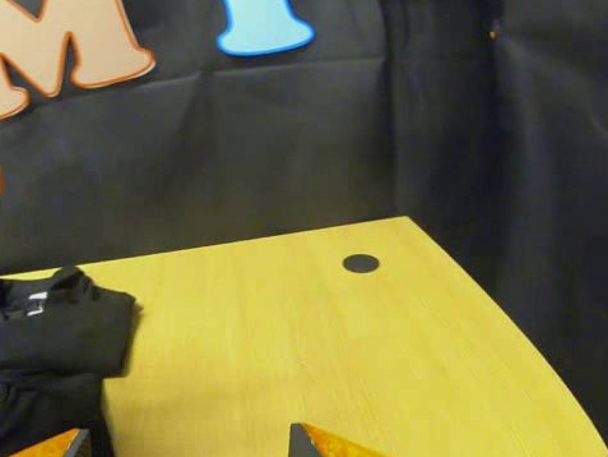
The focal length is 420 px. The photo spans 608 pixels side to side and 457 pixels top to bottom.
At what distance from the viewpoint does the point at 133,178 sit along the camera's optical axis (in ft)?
2.27

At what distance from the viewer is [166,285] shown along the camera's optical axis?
23.13 inches

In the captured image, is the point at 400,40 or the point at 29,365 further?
the point at 400,40

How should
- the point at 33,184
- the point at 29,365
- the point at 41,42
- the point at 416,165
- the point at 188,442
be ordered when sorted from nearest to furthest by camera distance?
the point at 188,442 → the point at 29,365 → the point at 41,42 → the point at 33,184 → the point at 416,165

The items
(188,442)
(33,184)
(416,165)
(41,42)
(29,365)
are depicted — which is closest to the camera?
(188,442)

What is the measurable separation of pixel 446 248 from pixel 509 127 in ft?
1.09

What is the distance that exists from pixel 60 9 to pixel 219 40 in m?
0.28

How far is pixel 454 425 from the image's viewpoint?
12.69 inches

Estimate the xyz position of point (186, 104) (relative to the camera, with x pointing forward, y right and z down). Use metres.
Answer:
(0.668, -0.183, -0.244)

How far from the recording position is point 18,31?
54.0cm

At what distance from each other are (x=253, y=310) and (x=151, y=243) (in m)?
0.33

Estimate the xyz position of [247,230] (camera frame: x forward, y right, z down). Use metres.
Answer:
(0.768, -0.102, 0.003)

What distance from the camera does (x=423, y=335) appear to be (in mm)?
455

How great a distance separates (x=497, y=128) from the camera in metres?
0.81

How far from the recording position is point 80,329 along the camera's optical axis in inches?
16.57

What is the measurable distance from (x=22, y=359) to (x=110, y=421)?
13.2 cm

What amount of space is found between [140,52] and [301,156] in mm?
341

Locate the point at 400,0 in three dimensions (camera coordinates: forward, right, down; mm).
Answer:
(661, 214, -472)

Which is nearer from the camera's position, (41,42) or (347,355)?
(347,355)

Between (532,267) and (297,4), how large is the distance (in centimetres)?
75.3

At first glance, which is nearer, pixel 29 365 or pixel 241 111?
pixel 29 365

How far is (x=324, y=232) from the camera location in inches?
29.58

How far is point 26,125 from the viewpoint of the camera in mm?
607
